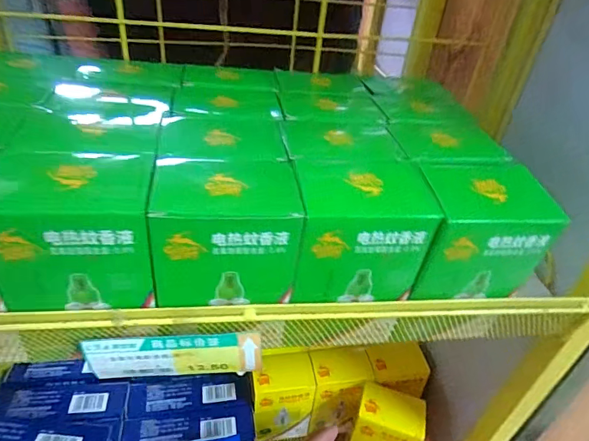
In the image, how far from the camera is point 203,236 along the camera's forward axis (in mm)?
185

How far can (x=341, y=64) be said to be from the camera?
0.589 meters

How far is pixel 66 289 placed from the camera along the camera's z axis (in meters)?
0.194

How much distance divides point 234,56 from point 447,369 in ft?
1.383

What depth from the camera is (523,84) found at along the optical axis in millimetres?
344

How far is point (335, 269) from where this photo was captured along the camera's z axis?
0.686 feet

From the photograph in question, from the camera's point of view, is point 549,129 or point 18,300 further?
point 549,129

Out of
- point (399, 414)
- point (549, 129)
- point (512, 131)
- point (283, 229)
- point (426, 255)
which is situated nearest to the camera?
point (283, 229)

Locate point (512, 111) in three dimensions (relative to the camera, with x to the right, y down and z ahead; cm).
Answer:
(18.3, -9.2, 35.7)

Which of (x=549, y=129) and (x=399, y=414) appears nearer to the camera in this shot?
(x=549, y=129)

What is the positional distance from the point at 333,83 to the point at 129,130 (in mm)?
162

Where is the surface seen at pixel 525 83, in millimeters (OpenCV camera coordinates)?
(186, -110, 341)

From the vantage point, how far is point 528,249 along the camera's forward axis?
0.706 ft

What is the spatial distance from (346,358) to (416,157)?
0.312 metres

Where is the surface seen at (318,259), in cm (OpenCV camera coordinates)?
(1.2, 1.9, 20.4)

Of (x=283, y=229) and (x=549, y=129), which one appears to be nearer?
(x=283, y=229)

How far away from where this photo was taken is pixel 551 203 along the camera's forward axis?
0.214m

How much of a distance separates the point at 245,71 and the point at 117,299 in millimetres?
194

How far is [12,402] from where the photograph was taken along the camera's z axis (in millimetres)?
429

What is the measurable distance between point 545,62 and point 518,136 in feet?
0.199

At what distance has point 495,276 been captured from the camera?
0.743ft

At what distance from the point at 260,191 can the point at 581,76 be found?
24.9 cm

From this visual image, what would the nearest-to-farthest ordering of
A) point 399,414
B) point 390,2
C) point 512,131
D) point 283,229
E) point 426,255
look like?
point 283,229
point 426,255
point 512,131
point 399,414
point 390,2
